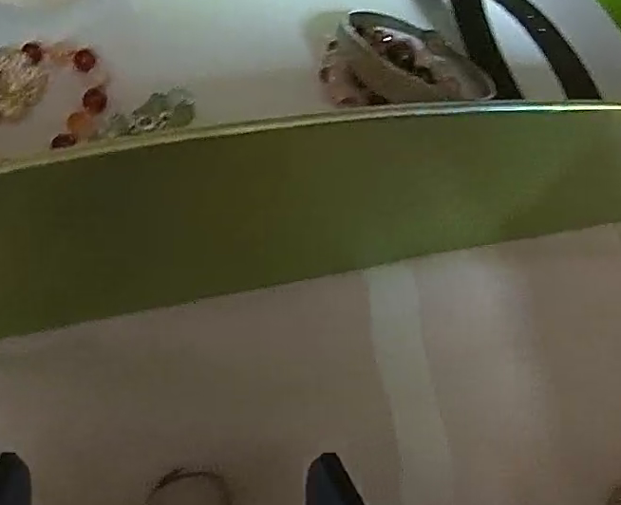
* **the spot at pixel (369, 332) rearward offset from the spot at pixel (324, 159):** 5 centimetres
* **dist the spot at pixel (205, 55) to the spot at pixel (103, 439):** 13 centimetres
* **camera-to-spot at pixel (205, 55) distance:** 19 centimetres
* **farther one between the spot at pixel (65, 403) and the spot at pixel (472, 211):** the spot at pixel (472, 211)
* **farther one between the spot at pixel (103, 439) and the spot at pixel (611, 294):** the spot at pixel (611, 294)
